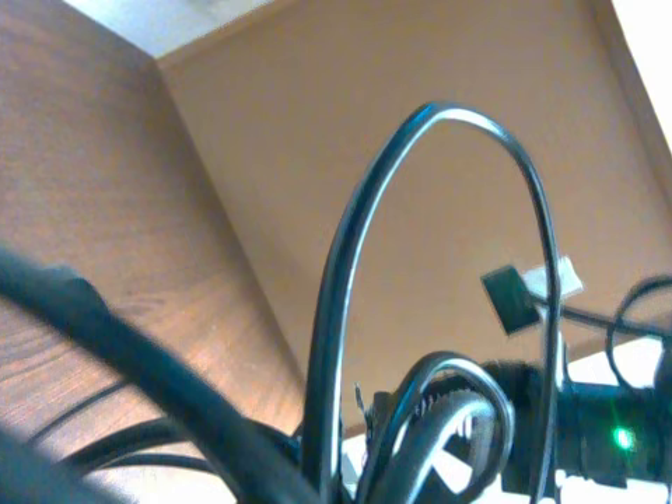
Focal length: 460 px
**Depth check: which is nearer the camera, the spot at pixel (479,28) or the spot at pixel (93,119)?
1. the spot at pixel (93,119) 2. the spot at pixel (479,28)**
1. the spot at pixel (93,119)

**Please tell me the depth of the spot at pixel (606,296) as seen from the camera.
1. 81.8 cm 2. 174.6 cm**
1. 81.8 cm

**Would you say the spot at pixel (503,198) sits under 120 cm away from the camera?
1. Yes 2. No**
1. Yes

**how far is it the spot at pixel (93,119) to the spot at pixel (164,105)
1. 53.0 cm 2. 26.7 cm**
2. 26.7 cm

**I want to know how far the spot at pixel (139,224) is from the camera.
1. 29.4 cm 2. 211.7 cm 3. 56.8 cm 4. 109.6 cm**
3. 56.8 cm

**Say how far the spot at pixel (528,132) is from the spot at pixel (139,224).
1. 66.5 cm 2. 107.6 cm 3. 41.1 cm**
1. 66.5 cm

**Distance, the spot at pixel (479,28) to the spot at pixel (503,198)?
1. 55.8 cm 2. 30.9 cm 3. 17.1 cm 4. 100.9 cm**
2. 30.9 cm

**So how far away from us is the spot at pixel (164,105) in this picture?
1. 136.4 cm 2. 81.4 cm 3. 48.6 cm**
2. 81.4 cm

